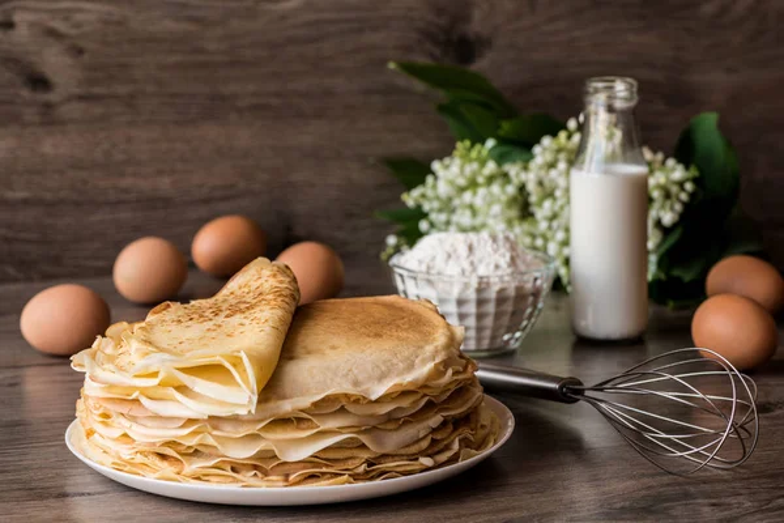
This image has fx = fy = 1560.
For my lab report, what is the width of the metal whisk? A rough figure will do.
From the image, the width of the metal whisk is estimated at 7 cm.
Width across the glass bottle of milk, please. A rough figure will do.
The span of the glass bottle of milk from edge to edge is 6 cm.
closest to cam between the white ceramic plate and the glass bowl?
In the depth comparison of the white ceramic plate and the glass bowl, the closer one is the white ceramic plate.
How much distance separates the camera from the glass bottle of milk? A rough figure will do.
The picture puts the glass bottle of milk at a depth of 113 cm.
